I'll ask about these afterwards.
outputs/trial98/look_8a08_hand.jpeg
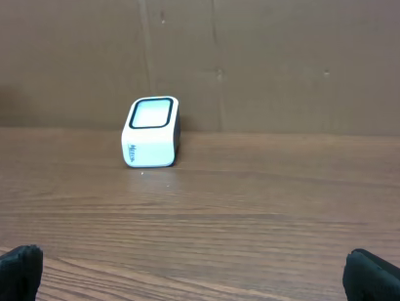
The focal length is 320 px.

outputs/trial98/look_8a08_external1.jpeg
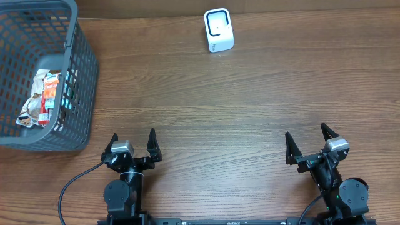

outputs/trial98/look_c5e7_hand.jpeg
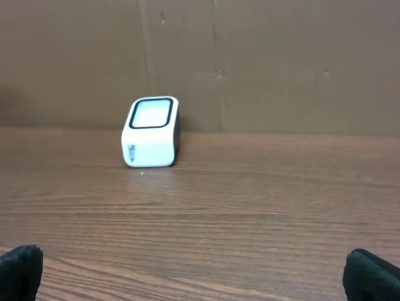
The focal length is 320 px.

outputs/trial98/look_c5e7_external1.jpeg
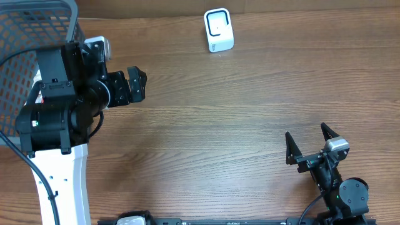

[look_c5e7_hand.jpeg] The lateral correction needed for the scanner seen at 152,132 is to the left.
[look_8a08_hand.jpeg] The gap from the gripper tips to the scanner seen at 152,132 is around 43.9 centimetres.
